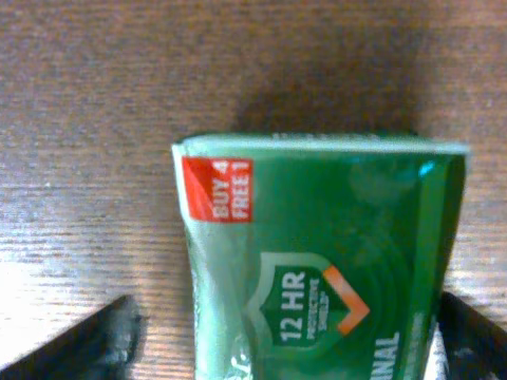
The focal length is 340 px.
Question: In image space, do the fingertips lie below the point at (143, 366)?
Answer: no

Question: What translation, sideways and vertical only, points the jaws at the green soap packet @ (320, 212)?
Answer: 0.4 in right, 1.7 in up

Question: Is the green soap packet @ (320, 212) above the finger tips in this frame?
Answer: yes

